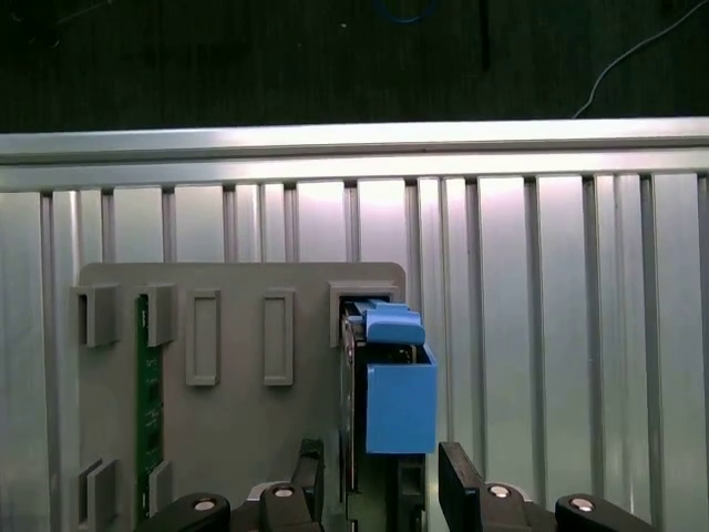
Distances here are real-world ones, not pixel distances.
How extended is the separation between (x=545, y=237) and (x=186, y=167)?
0.789 ft

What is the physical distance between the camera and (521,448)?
0.290 metres

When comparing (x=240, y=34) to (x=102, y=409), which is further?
(x=240, y=34)

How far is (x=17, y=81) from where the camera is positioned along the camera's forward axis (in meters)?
1.079

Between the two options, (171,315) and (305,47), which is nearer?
(171,315)

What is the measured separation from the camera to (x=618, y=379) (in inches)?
11.48

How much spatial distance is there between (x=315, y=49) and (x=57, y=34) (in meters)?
0.642

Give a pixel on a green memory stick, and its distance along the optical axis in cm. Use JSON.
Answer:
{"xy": [141, 399], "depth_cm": 25.3}

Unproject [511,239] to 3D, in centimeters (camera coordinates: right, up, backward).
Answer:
(10.4, 2.1, -29.0)

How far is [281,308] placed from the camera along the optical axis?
0.886ft

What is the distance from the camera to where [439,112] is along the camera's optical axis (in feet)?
3.613

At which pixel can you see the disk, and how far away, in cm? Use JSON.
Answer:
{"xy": [398, 406], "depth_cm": 12.8}

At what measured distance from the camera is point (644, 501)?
0.957ft

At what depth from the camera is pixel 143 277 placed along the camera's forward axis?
27.5 cm

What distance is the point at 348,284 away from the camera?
0.873 ft

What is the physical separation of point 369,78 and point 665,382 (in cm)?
99.4

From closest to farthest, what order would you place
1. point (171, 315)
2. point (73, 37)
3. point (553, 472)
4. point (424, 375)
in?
point (424, 375)
point (171, 315)
point (553, 472)
point (73, 37)

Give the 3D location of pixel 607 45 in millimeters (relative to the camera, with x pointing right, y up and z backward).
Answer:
(658, 587, -1127)

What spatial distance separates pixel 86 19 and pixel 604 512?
1.395m
